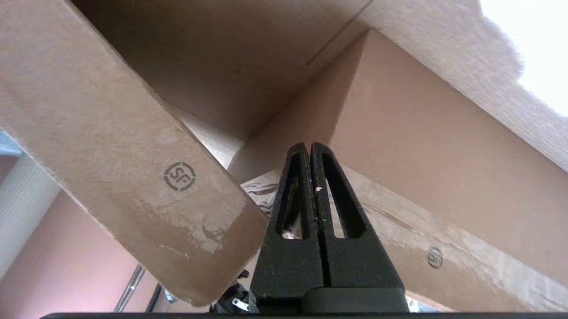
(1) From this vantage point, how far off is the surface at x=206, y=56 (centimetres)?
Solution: 22.6 centimetres
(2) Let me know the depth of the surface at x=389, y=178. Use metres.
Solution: 0.134 metres
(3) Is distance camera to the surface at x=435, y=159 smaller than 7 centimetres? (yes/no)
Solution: no
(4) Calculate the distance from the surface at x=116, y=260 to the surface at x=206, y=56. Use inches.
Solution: 50.8 inches
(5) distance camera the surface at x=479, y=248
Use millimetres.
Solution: 150 millimetres
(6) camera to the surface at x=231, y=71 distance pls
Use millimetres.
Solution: 232 millimetres
